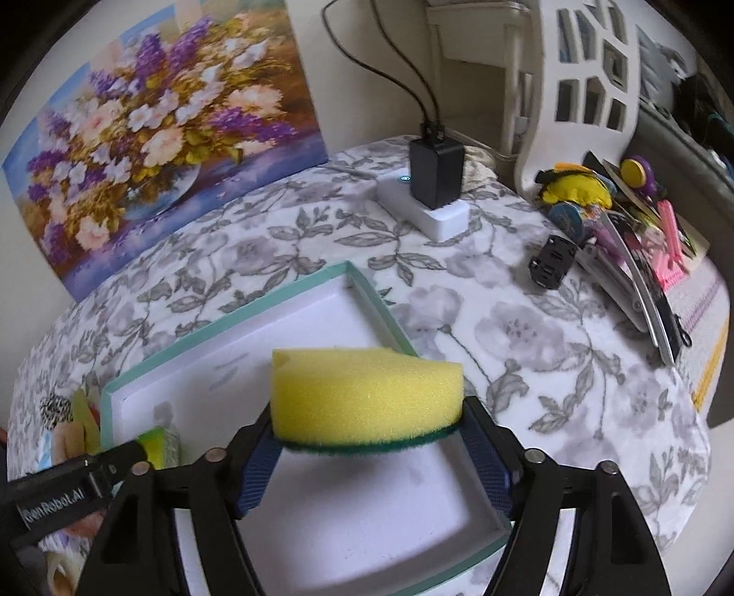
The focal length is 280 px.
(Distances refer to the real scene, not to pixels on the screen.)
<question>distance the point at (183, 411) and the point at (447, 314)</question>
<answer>24.5 cm</answer>
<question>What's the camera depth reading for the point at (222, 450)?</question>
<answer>7.1 cm</answer>
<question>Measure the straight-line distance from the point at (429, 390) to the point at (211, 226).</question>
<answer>41.0 cm</answer>
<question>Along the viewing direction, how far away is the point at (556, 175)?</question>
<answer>27.2 cm</answer>
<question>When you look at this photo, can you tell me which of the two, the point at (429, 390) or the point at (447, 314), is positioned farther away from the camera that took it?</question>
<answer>the point at (447, 314)</answer>
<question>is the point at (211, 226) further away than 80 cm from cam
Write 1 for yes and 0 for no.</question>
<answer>0</answer>
